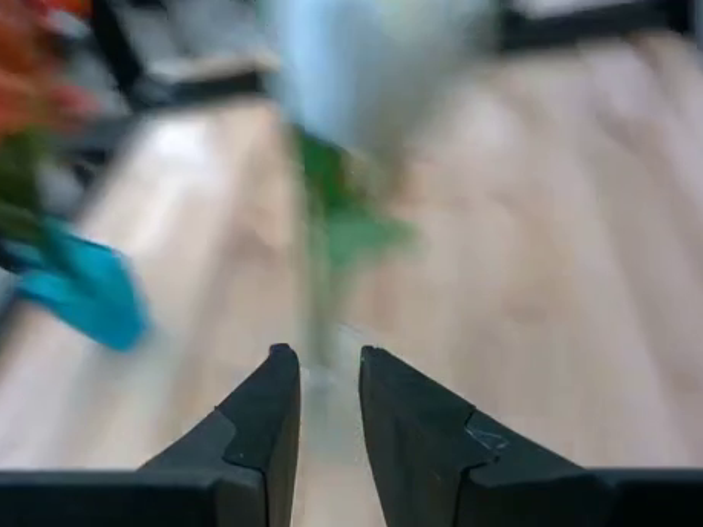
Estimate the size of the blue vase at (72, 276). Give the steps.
Real size ≈ 12.8 cm
Edges: (23, 247), (148, 322)
Apparent size = sqrt((148 - 23)^2 + (322 - 247)^2) = 146 px
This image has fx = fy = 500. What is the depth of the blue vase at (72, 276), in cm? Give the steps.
Depth = focal length * real size / apparent size = 500 * 12.8 / 146 = 43.8 cm
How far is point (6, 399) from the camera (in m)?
0.47
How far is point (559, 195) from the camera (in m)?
0.46
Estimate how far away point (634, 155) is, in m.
0.46
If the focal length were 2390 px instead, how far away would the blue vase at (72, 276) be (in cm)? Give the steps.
Depth = focal length * real size / apparent size = 2390 * 12.8 / 146 = 209.5 cm
